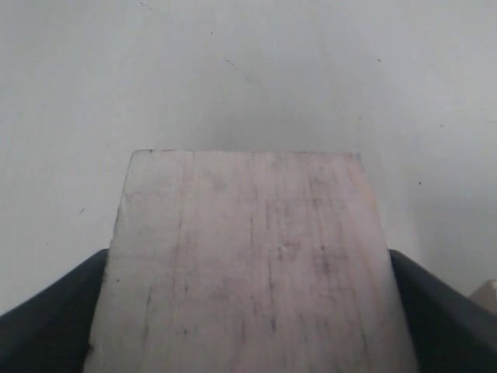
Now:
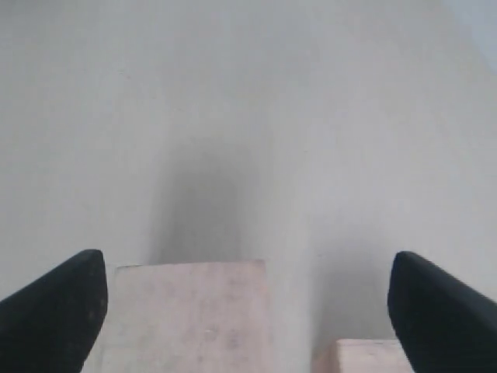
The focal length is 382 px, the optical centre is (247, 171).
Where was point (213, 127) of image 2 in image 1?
[264, 45]
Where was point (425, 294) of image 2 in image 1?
on the gripper
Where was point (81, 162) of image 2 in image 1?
[112, 98]
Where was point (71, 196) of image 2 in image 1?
[100, 136]
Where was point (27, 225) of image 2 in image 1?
[51, 170]
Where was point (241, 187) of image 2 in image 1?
[305, 108]
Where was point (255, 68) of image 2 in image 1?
out of view
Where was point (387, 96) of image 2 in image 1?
out of view
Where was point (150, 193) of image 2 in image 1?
[191, 124]
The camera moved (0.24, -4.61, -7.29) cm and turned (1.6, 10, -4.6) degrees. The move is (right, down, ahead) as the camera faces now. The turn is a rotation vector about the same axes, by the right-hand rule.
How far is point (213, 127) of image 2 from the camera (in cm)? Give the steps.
In image 1: (264, 45)
Lens distortion: small
Corrected for the turn = (264, 45) rotated by (-1.6, -10, 4.6) degrees = (207, 55)
Disparity in y = 55 - 127 = -72 px
Pixels from centre = 55 - 171 = -116 px
Depth = (focal length × move down - pixels from centre × move ahead) / disparity = (382 × (-4.61) - (-116) × (-7.29)) / (-72) = (-1761.02 - 845.64) / (-72) = -2606.66 / (-72) = 36.2 cm
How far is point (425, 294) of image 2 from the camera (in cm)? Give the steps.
In image 1: it moves with the camera, so can't triangulate
Depth by eye ≈ 9.9 cm
